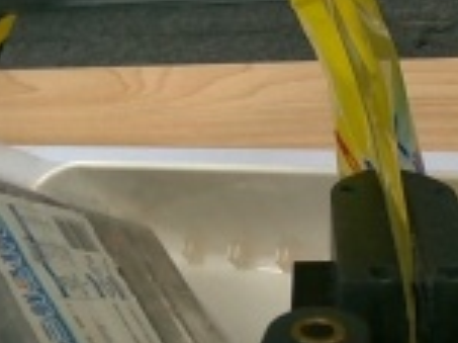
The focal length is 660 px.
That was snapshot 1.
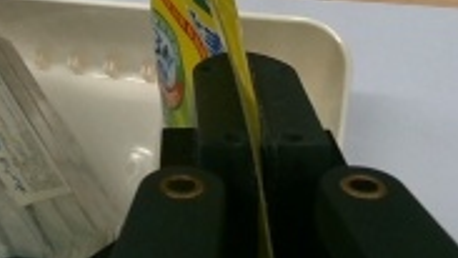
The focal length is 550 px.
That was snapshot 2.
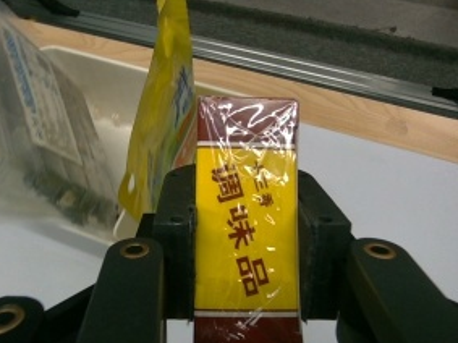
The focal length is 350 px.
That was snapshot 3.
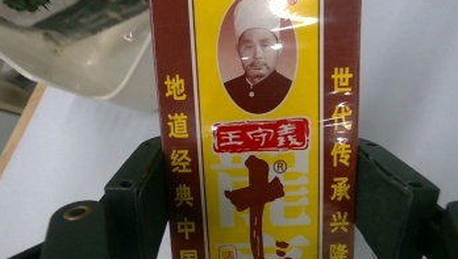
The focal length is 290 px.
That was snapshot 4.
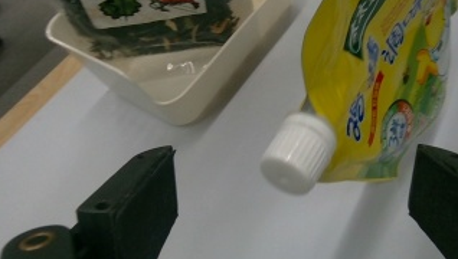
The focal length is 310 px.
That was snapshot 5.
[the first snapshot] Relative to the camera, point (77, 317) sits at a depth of 192 millimetres.
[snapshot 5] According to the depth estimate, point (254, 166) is 282 millimetres from the camera.
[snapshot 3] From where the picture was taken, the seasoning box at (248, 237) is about 83 millimetres away.
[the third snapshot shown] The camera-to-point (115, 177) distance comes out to 343 millimetres.
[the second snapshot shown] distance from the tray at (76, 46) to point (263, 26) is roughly 128 millimetres
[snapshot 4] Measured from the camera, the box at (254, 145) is 76 millimetres away.
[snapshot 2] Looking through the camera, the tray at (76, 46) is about 324 millimetres away.
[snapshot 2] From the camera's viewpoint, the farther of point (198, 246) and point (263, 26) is point (263, 26).
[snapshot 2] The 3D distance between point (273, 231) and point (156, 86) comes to 270 millimetres.
